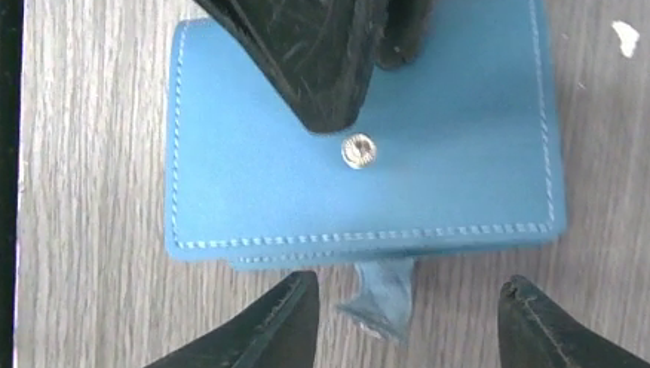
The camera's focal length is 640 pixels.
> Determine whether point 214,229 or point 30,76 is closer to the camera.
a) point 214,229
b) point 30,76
a
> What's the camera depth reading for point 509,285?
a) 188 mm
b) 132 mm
b
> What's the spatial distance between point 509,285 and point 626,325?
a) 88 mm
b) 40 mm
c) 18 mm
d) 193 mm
a
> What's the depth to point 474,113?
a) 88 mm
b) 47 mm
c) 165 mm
c
